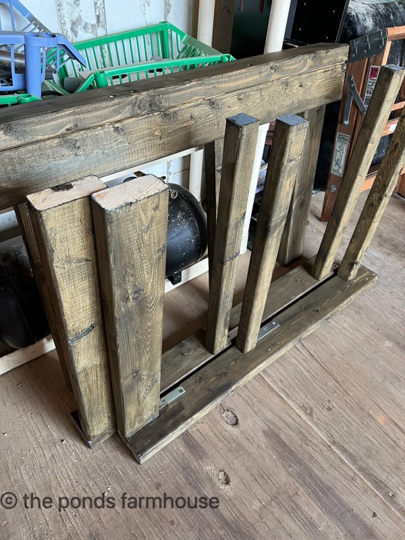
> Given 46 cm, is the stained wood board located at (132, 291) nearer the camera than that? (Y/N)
N.
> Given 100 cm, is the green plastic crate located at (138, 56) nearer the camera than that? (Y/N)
N.
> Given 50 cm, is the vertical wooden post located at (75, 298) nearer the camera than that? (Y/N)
N.
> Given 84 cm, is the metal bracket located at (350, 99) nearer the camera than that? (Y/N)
N.
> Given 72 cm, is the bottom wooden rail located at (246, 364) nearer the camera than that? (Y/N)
N.
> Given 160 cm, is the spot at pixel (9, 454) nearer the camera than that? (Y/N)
Y.
